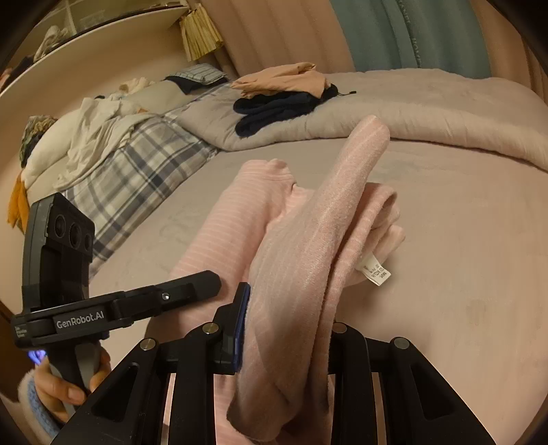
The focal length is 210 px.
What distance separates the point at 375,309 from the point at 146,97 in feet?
3.190

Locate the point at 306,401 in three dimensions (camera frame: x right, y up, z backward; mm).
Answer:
(15, -68, -65)

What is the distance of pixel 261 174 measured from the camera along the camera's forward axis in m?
0.159

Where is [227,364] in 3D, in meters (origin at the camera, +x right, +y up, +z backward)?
(-0.015, -0.046, -0.064)

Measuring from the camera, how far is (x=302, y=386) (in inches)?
2.55

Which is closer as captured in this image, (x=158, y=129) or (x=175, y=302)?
(x=175, y=302)

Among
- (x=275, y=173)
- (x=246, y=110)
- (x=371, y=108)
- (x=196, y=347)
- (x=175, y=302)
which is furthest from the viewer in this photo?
(x=246, y=110)

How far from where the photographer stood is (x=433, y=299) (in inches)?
5.10

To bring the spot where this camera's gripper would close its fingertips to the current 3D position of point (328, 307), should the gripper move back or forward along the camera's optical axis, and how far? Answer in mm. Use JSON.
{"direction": "back", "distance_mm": 56}

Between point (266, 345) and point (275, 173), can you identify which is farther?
point (275, 173)

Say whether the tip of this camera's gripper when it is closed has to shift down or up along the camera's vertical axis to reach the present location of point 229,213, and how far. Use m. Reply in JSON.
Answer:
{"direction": "up", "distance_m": 0.050}

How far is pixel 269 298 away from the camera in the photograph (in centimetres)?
8.1

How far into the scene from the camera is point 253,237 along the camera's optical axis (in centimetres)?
13.9

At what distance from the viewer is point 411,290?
0.146 m

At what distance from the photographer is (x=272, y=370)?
6.7cm

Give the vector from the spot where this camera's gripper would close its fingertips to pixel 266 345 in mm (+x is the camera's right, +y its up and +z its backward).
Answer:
(-3, -5, 58)

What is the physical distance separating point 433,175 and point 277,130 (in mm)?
343

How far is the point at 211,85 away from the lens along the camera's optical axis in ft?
2.531

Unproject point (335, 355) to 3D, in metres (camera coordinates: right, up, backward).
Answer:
(0.025, -0.047, -0.069)

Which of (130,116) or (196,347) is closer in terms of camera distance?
(196,347)

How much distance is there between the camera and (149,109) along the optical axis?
1.986 feet

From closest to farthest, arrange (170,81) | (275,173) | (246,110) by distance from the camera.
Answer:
(275,173), (246,110), (170,81)

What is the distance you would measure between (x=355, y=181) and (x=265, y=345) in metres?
0.074

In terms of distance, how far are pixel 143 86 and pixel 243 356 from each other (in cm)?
107.5

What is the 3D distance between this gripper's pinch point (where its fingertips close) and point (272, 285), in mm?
49

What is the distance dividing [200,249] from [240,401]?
9.8 cm

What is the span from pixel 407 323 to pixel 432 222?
116 mm
